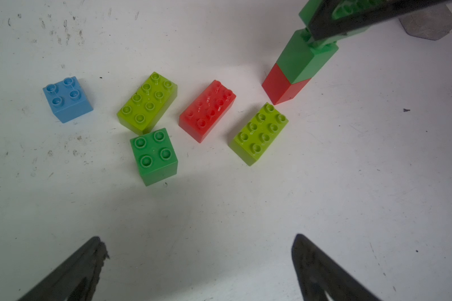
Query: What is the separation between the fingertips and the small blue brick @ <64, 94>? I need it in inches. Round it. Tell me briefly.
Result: roughly 7 inches
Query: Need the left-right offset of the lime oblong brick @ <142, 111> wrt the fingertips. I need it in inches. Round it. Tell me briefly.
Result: 2 inches left, approximately.
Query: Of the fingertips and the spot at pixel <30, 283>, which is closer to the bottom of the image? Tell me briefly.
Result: The spot at pixel <30, 283> is nearer the bottom of the image than the fingertips.
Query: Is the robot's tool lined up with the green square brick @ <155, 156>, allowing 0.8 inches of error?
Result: no
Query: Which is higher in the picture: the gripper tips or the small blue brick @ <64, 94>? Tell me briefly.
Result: In the picture, the small blue brick @ <64, 94> appears higher than the gripper tips.
